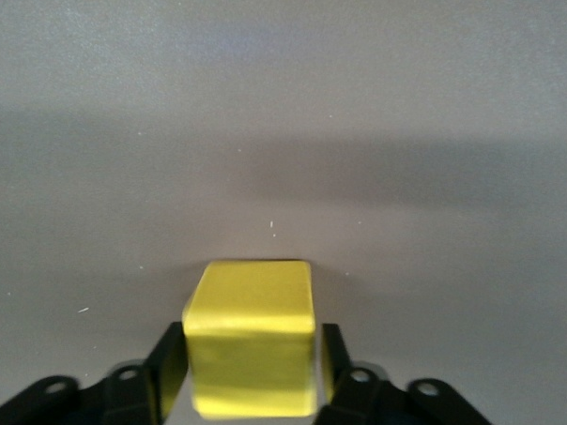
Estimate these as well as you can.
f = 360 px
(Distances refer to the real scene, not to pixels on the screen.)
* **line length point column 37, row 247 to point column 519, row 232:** 24.0 cm
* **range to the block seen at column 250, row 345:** 13.7 cm
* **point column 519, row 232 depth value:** 17.7 cm
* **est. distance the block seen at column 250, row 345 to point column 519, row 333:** 15.1 cm
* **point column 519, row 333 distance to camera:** 19.4 cm
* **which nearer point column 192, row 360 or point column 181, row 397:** point column 192, row 360
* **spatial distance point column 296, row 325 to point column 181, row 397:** 11.7 cm
